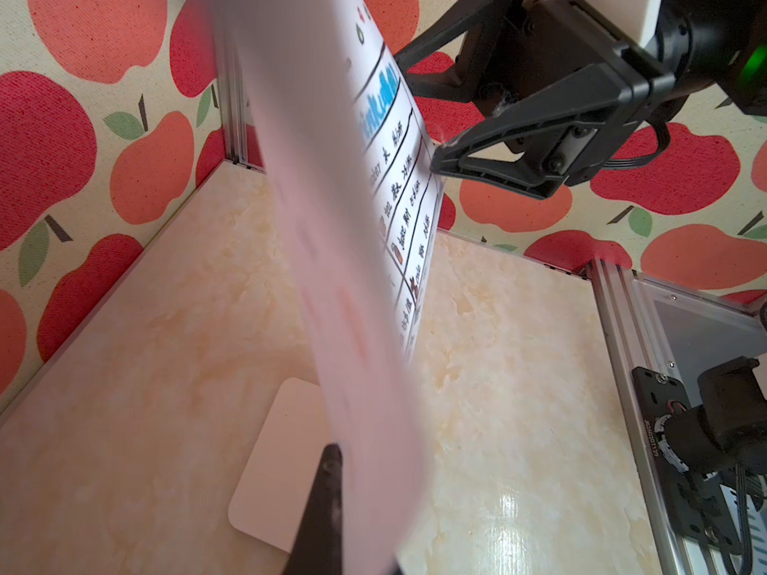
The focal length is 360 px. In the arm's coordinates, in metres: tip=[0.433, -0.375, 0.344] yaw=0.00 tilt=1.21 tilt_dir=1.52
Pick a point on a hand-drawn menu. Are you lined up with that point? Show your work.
Hand-drawn menu: pixel (407, 188)
Where the gripper would land if it went straight down: (296, 566)
Offset right in the picture ≈ 0.027 m
Offset up in the picture ≈ 0.097 m
Picture right, in the arm's axes = (cos(yaw), sin(yaw)) = (cos(0.00), sin(0.00)) = (1.000, 0.000)
Picture up, in the arm's axes = (-sin(yaw), cos(yaw)) = (0.000, 1.000)
Move = offset right * picture right + offset up * picture up = 0.027 * (1.000, 0.000) + 0.097 * (0.000, 1.000) = (0.027, 0.097) m
Target = tip + move = (0.433, -0.375) + (0.027, 0.097) = (0.460, -0.278) m
Distance to move = sqrt(0.027^2 + 0.097^2) = 0.101 m
Lined up (within 0.02 m)? 0.101 >= 0.02, so no
